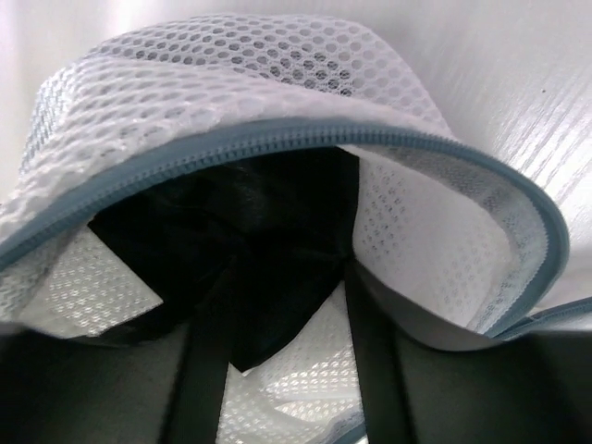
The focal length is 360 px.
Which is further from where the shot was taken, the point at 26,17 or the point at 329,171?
the point at 26,17

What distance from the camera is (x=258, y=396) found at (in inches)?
6.50

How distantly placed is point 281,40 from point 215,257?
0.09 meters

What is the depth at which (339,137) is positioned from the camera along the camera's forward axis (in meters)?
0.08

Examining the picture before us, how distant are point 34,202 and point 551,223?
0.487 ft

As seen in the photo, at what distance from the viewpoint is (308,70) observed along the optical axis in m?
0.10

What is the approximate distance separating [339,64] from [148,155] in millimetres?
58

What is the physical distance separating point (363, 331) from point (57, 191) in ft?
0.28

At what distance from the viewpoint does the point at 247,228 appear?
0.495 feet

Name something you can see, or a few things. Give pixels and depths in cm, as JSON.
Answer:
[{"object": "black bra", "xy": [250, 240], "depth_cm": 15.3}]

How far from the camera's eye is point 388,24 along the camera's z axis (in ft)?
0.43

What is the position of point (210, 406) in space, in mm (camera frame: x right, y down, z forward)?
(-24, 50, 97)

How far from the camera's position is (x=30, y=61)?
7.76 inches

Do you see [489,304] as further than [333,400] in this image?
No

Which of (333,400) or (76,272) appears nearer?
(76,272)

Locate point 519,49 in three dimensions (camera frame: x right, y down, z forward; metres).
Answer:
(0.075, -0.058, 0.121)

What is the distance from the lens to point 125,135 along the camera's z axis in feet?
0.26

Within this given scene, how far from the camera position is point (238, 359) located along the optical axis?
160mm
